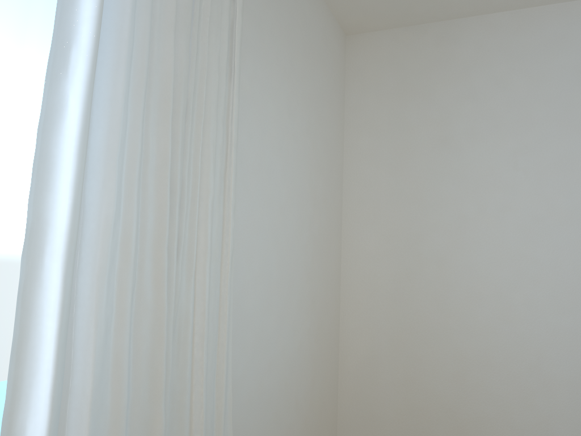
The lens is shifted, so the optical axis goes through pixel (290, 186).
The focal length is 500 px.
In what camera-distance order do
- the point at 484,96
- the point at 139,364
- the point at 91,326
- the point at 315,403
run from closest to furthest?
the point at 91,326 < the point at 139,364 < the point at 315,403 < the point at 484,96

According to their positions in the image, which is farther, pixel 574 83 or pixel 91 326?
pixel 574 83

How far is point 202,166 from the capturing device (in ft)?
4.77

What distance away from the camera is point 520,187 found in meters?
2.60

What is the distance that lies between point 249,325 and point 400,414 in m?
1.27

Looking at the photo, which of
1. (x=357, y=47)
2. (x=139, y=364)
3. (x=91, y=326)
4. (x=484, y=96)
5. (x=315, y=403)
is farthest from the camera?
(x=357, y=47)

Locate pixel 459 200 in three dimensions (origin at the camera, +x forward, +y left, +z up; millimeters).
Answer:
(2705, -909, -74)

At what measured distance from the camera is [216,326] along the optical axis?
149 centimetres

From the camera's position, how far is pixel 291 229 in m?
2.24

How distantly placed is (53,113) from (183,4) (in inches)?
20.3

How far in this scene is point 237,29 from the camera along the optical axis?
5.49ft

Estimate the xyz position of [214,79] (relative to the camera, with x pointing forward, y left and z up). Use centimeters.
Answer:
(152, 23, 32)

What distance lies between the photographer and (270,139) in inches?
80.9

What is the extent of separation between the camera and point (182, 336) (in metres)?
1.32

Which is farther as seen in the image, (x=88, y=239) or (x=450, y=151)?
(x=450, y=151)

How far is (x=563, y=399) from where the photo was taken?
2362 millimetres

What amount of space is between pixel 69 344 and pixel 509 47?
8.61 feet

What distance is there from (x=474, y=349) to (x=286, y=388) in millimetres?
1036

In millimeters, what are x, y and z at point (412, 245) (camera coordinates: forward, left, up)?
(2758, -672, -325)

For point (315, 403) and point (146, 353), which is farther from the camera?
point (315, 403)

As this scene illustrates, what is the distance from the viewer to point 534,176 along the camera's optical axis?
2583 millimetres

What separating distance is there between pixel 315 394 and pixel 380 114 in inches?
62.4

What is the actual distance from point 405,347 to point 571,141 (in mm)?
1366
